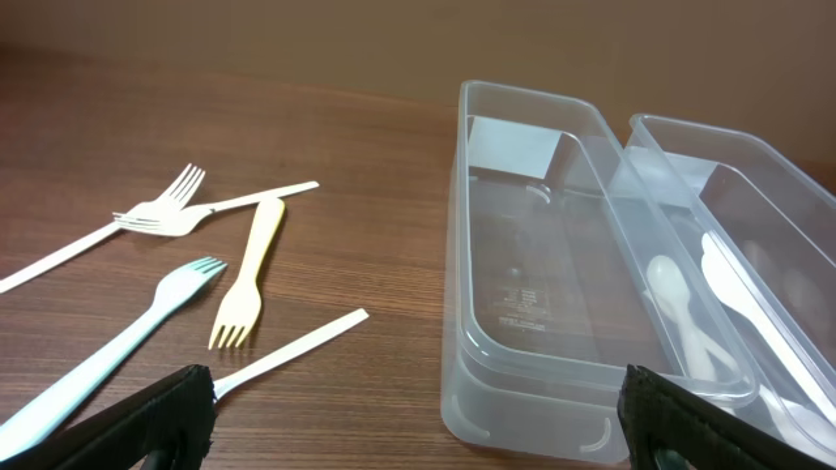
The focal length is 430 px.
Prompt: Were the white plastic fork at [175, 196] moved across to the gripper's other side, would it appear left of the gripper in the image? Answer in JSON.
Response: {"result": "no"}

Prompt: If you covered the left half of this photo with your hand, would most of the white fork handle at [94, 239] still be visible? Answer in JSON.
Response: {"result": "no"}

